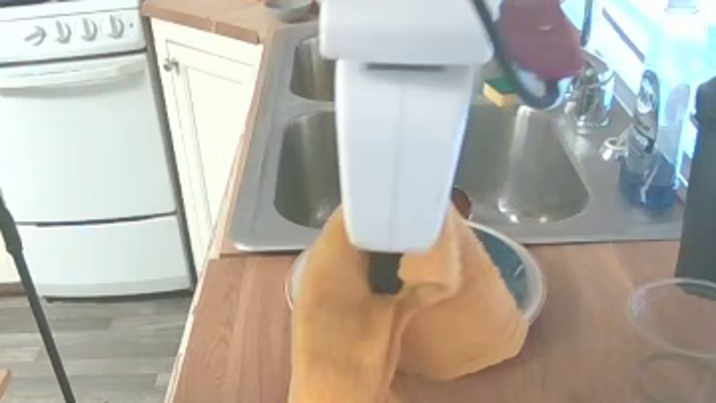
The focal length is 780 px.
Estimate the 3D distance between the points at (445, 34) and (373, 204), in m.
0.070
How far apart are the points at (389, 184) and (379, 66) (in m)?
0.045
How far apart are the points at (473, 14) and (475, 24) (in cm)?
0.4
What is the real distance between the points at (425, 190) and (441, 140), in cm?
2.1
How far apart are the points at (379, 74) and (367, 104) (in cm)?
1.2
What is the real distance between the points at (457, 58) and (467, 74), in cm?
1.1
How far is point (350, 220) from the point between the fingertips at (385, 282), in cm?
15.1
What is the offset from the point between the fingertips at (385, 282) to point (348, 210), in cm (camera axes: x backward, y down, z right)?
14.5, -3.6, -3.8
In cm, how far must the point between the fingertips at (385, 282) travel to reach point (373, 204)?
15.7
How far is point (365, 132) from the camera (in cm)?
29.8
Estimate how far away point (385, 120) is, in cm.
29.5
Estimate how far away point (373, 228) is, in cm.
31.8
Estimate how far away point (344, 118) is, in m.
0.298
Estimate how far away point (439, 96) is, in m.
0.291
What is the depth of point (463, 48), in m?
0.282
